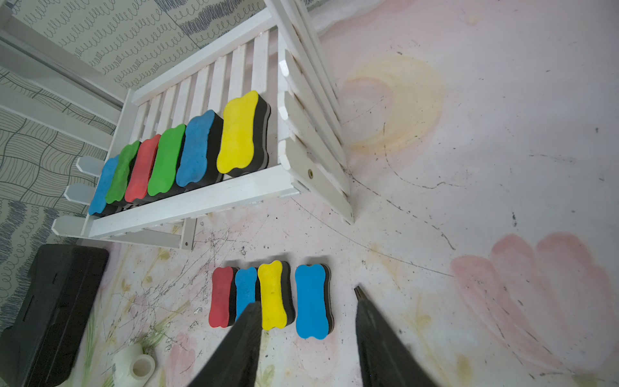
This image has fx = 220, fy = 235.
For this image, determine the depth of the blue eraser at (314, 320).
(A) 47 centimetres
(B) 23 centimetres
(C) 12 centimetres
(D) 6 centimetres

B

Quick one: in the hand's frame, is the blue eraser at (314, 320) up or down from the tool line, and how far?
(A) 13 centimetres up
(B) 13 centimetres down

B

